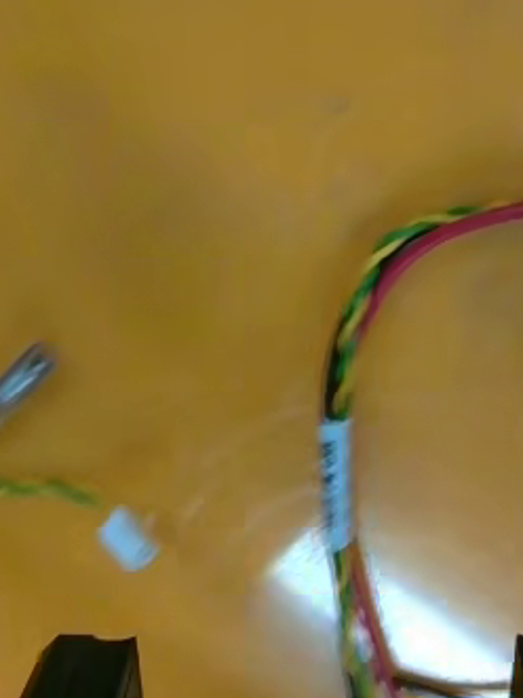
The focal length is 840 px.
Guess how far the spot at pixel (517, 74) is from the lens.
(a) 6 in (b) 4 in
b
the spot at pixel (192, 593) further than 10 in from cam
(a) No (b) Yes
a
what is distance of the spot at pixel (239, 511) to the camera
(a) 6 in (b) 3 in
a
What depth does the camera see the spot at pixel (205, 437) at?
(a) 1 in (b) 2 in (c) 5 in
c
